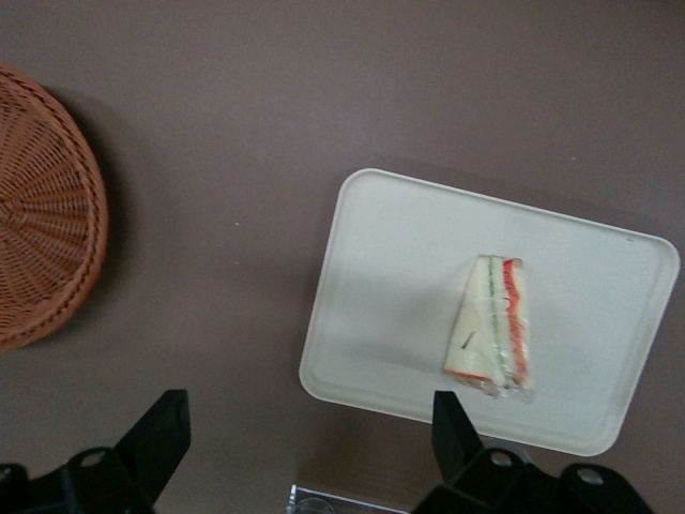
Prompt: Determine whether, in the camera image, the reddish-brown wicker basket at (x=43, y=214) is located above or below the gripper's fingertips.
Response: Above.

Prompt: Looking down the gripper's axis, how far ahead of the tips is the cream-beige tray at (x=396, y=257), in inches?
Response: ~11.9 in.

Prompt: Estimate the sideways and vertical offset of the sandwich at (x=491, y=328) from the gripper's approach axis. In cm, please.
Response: 17.5 cm to the right and 6.8 cm down.

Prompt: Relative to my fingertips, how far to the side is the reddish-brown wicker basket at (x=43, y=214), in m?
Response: 0.310 m to the left.

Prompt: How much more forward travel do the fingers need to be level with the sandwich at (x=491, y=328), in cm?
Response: ~28.5 cm.

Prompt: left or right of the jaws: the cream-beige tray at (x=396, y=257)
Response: Right.

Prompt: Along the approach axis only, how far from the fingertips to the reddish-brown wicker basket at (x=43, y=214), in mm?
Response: ~293 mm.

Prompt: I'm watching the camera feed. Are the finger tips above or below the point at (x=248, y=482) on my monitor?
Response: Above.

